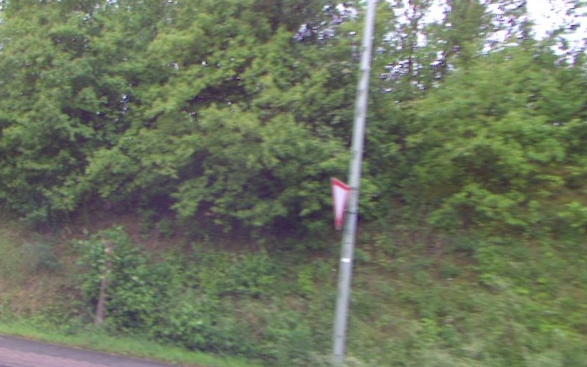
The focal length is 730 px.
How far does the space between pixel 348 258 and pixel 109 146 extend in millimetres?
6977

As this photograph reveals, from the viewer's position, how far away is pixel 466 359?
12.1m

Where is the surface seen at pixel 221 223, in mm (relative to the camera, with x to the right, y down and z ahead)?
(-1395, 736, 14268)

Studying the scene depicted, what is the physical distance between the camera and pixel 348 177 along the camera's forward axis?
46.7 feet

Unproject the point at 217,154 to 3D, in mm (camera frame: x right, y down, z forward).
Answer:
(-1519, -551, 14527)

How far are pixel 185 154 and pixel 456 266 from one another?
17.6ft

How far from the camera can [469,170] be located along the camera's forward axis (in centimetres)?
1554

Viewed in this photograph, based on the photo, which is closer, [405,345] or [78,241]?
[405,345]

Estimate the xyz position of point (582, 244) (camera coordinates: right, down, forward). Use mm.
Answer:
(4793, 1061, 13515)

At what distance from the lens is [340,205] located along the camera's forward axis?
1211 cm

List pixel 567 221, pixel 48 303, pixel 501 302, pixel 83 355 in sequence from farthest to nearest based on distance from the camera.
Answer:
pixel 48 303 → pixel 567 221 → pixel 501 302 → pixel 83 355

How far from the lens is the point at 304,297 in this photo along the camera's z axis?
45.2ft

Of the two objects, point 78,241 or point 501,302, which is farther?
point 78,241

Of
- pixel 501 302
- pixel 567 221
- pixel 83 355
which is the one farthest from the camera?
pixel 567 221

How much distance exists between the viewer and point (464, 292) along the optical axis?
13246 mm

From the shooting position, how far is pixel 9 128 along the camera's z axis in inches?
701

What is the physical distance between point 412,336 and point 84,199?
325 inches

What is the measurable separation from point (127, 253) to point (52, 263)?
231 centimetres

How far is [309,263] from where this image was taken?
14.2m

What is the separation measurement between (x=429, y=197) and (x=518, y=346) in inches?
131

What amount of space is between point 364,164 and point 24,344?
705 centimetres

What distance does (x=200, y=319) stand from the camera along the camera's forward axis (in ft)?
44.0

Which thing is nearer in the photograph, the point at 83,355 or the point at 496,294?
the point at 83,355
